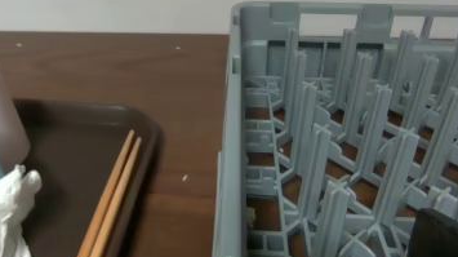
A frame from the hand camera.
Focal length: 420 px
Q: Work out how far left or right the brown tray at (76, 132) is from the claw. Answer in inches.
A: left by 5
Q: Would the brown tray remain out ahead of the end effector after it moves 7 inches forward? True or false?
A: True
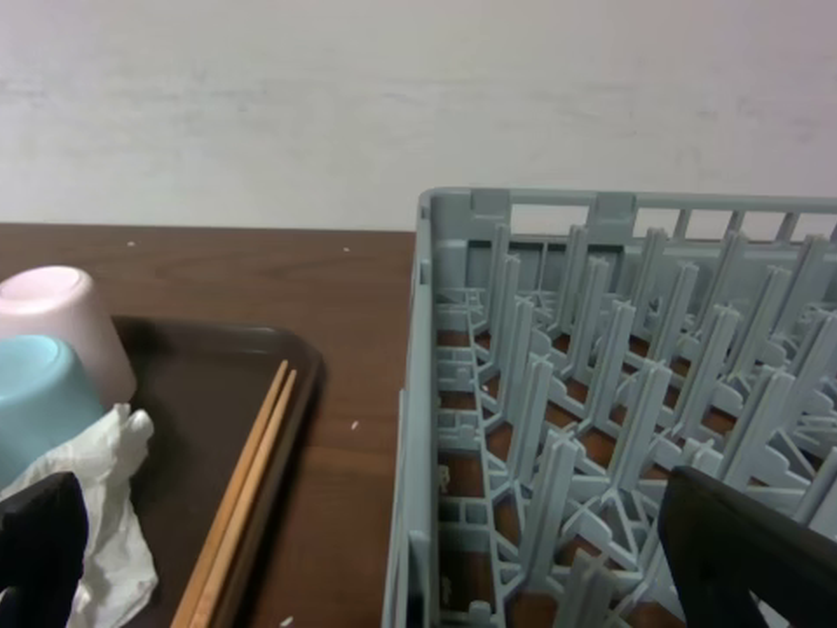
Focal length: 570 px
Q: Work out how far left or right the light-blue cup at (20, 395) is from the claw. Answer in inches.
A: left by 6
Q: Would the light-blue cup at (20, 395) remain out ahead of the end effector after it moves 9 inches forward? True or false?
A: False
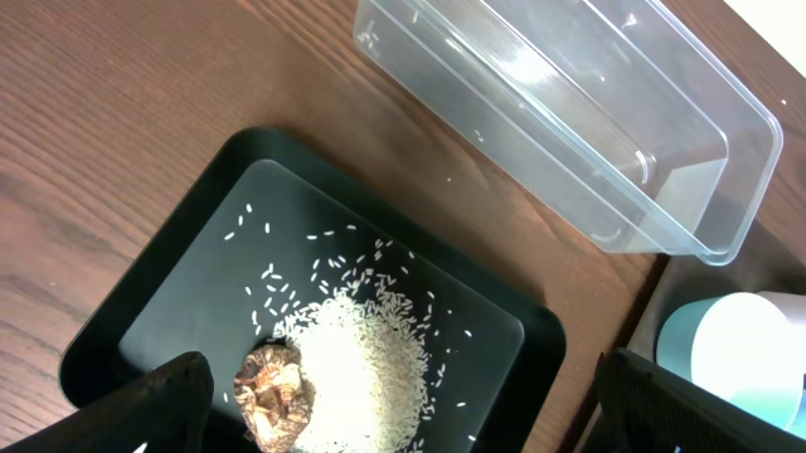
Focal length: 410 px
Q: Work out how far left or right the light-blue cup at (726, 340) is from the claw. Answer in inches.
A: right by 11
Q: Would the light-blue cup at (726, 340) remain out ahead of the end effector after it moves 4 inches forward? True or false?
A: True
